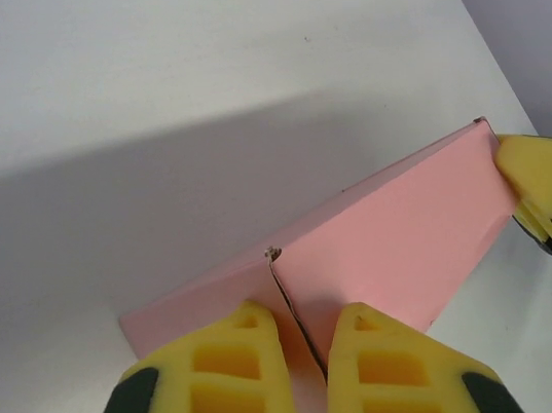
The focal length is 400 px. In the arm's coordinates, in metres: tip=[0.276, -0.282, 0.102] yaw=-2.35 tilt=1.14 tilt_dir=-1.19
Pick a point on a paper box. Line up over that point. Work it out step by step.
Paper box: at (398, 240)
Spot straight below the gripper: (175, 359)
Error right in the picture ≈ 0.018 m
Error up in the picture ≈ 0.023 m
Picture right, in the arm's axes = (cos(yaw), sin(yaw)) = (cos(-2.35), sin(-2.35)) = (-0.703, -0.711)
Picture up, in the arm's axes = (-sin(yaw), cos(yaw)) = (0.711, -0.703)
Move = error right × picture right + error up × picture up = 0.018 × (-0.703, -0.711) + 0.023 × (0.711, -0.703) = (0.004, -0.029) m
Target = tip + move = (0.276, -0.282) + (0.004, -0.029) = (0.280, -0.311) m
Length of the move = √(0.004² + (-0.029)²) = 0.029 m
Already lined up (within 0.02 m)? 0.029 ≥ 0.02, so no
